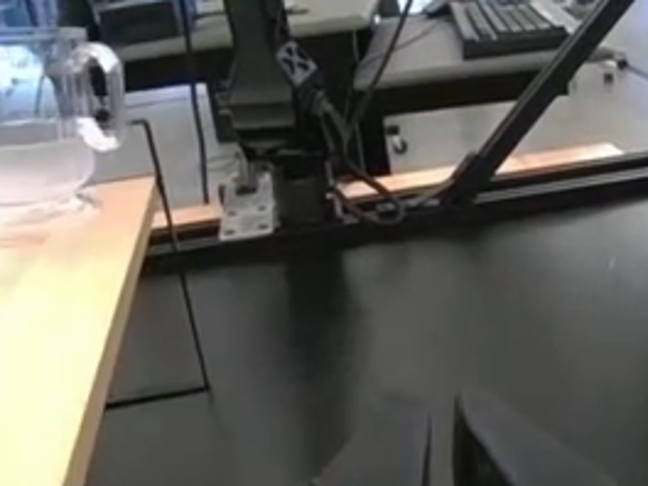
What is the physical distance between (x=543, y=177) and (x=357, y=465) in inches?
29.20

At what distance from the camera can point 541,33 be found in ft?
3.656

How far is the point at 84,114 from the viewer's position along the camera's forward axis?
364mm

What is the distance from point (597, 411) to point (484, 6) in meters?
1.063

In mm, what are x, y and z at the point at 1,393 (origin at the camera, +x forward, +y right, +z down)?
(272, -109, 51)

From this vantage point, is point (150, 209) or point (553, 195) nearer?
point (150, 209)

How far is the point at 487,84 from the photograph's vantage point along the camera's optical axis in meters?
1.098

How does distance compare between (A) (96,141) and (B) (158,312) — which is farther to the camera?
(B) (158,312)

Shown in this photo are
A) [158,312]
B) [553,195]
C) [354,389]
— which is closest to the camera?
[354,389]

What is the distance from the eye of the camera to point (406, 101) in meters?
1.113

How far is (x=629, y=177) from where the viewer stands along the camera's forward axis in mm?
748

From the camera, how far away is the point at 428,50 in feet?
4.035

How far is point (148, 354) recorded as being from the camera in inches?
23.22

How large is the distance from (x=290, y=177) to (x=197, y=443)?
1.043 ft

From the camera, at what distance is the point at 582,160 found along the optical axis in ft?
2.671

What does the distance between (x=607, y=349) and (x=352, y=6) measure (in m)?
0.877

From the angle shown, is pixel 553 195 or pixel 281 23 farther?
pixel 553 195

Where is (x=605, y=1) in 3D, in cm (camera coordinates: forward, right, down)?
(69.2, 24.6, -21.0)

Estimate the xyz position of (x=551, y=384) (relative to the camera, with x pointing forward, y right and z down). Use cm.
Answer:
(47.6, 14.0, 8.7)

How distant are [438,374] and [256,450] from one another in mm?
127

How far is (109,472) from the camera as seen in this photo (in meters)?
0.465

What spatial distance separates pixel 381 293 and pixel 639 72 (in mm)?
3392

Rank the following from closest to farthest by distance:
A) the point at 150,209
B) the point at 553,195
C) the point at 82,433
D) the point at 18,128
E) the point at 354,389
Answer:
the point at 82,433 → the point at 18,128 → the point at 150,209 → the point at 354,389 → the point at 553,195
